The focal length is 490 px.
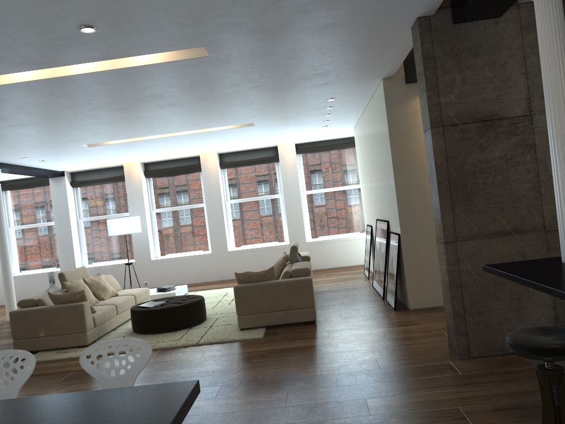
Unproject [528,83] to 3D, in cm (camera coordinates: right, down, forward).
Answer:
(212, -111, 420)

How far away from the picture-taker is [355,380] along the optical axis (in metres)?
4.07

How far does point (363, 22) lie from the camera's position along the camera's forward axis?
422 centimetres

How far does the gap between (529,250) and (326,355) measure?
2.10 metres

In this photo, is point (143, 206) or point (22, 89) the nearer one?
point (22, 89)

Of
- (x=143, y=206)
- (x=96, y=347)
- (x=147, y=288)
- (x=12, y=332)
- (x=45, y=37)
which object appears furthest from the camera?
(x=143, y=206)

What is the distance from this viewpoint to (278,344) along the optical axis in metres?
5.42

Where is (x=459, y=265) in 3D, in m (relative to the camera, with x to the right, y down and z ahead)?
(1.54, 0.46, 4.25)

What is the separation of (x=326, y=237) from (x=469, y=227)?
7466 mm

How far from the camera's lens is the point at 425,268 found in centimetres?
629

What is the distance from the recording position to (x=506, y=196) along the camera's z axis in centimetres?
422

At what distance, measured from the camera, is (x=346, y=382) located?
4.04m

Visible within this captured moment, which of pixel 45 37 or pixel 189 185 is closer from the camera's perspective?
pixel 45 37

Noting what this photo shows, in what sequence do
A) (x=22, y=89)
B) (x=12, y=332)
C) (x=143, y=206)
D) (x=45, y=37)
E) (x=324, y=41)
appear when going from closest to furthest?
(x=45, y=37), (x=324, y=41), (x=22, y=89), (x=12, y=332), (x=143, y=206)

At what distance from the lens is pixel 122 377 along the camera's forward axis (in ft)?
9.22

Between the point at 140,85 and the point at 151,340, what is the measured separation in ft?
10.3

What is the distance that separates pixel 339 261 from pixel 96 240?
591cm

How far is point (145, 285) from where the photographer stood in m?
11.6

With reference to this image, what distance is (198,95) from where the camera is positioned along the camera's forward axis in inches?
237

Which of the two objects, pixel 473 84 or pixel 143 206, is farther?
pixel 143 206

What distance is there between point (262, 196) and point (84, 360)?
9044 millimetres

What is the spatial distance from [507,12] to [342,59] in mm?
1655

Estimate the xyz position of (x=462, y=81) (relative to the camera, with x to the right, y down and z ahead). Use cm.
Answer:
(156, -113, 423)
